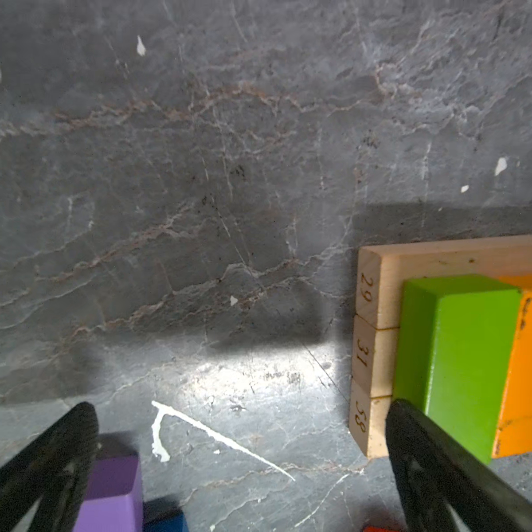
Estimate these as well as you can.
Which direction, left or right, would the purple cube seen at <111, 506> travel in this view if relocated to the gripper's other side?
right
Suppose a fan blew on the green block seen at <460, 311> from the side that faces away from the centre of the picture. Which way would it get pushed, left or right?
left
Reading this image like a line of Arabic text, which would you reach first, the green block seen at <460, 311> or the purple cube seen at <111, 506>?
the green block
